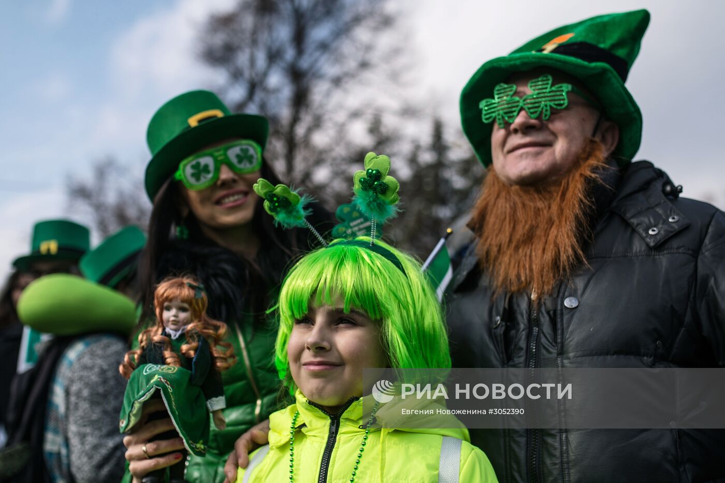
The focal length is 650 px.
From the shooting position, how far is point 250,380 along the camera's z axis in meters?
2.69

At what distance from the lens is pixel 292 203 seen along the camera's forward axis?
235 cm

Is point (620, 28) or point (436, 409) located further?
point (620, 28)

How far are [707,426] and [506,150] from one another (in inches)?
50.2

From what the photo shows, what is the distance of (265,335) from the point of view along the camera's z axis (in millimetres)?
2771

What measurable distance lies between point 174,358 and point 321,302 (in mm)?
543

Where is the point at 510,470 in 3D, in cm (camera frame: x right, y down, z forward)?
(53, 83, 236)

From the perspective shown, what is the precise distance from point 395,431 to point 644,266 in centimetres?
106

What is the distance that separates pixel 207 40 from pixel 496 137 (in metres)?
14.3

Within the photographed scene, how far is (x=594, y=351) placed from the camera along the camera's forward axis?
2287mm

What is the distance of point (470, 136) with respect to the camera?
10.2ft

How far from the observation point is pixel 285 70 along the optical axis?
1554cm

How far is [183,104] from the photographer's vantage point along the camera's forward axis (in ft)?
10.2

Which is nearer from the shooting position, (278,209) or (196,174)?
(278,209)

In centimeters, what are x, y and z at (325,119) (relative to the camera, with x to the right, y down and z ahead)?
(-86, -282, 1513)

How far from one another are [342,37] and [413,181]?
4.06m

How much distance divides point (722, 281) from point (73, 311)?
10.1 ft

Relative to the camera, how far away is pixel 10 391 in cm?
468

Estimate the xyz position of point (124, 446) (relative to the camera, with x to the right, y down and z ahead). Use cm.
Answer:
(-115, 99, 314)

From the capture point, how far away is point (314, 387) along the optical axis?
2076mm
